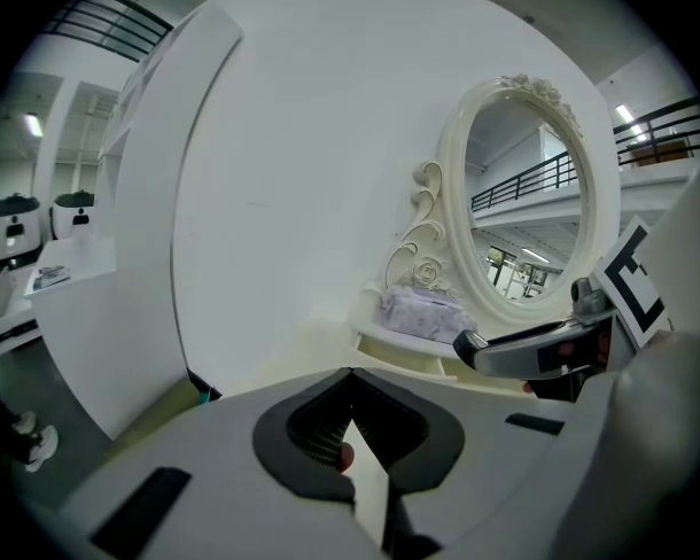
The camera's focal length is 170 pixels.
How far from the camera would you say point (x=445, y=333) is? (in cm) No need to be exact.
Around 26 cm.
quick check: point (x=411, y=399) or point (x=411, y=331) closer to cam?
Point (x=411, y=399) is in front.
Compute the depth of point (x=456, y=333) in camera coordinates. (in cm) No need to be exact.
The depth is 25 cm.
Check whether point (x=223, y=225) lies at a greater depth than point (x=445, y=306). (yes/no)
Yes.
